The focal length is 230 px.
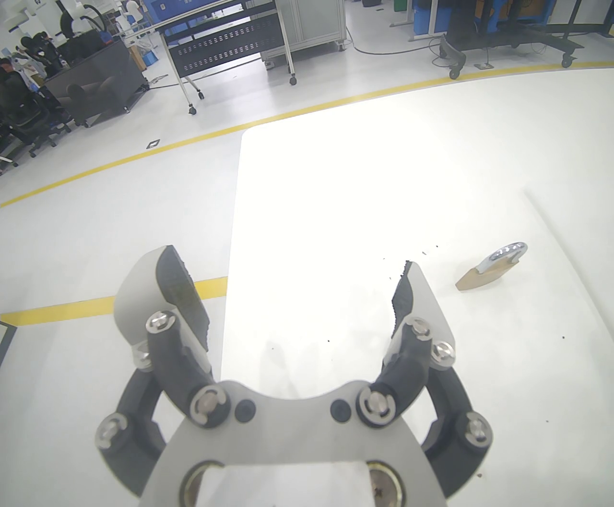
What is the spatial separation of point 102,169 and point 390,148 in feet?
9.045

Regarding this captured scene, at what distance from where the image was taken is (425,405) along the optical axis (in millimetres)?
184

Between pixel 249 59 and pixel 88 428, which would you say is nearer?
pixel 88 428

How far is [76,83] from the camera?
264.9cm

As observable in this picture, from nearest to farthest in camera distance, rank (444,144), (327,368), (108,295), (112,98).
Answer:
(327,368)
(444,144)
(108,295)
(112,98)

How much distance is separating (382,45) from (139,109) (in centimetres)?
306.3

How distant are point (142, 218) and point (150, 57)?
514.7 centimetres

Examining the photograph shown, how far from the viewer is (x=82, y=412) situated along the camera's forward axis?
0.885m

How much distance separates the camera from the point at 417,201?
11.44 inches

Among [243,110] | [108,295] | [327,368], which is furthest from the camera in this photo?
[243,110]

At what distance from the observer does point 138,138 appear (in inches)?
90.93

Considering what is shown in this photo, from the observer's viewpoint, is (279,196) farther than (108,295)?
No

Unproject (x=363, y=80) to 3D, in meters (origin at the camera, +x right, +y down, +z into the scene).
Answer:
(0.580, -1.529, 1.959)

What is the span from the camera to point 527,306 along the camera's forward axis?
202 mm

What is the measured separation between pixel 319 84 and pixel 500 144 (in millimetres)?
2272

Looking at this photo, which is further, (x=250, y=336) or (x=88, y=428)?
(x=88, y=428)

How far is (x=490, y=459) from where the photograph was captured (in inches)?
6.09

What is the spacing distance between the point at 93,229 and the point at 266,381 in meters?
2.025

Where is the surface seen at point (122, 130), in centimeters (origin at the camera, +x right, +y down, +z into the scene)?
(-206.9, -145.4, 257.2)

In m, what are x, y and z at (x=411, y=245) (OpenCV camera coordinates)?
(0.130, -0.010, 0.260)

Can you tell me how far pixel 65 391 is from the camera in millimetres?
950

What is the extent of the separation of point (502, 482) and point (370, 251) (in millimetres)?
219

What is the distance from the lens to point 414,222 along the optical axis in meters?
0.275
